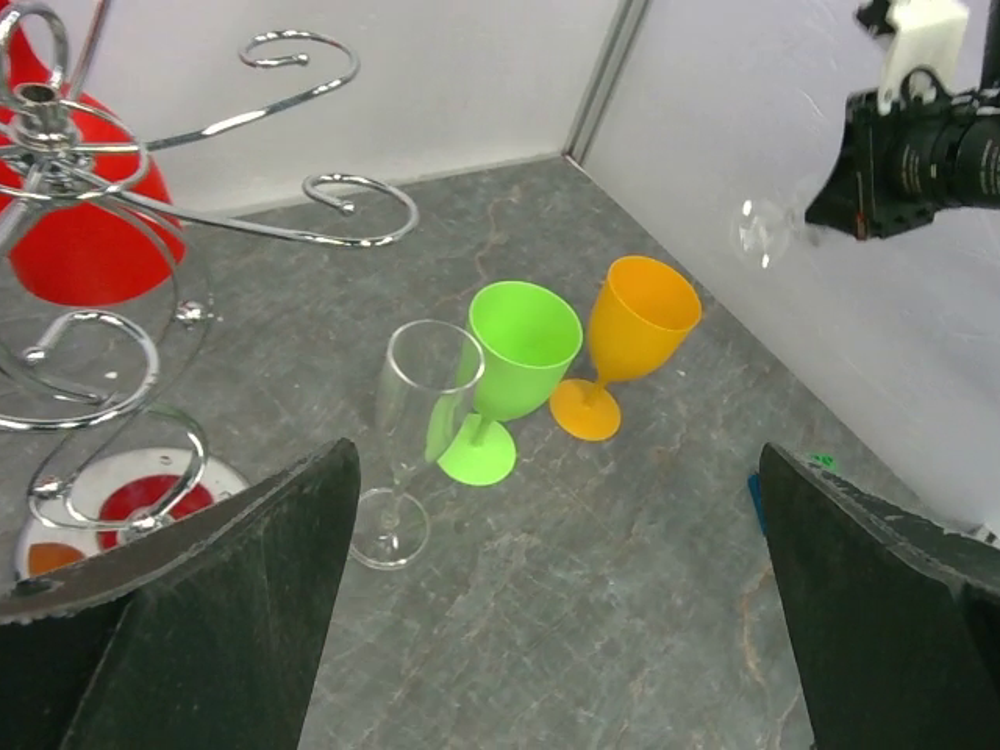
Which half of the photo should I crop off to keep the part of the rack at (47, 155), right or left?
Right.
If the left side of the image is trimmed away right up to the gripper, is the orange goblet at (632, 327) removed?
No.
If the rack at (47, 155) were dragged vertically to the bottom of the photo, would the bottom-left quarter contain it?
Yes.
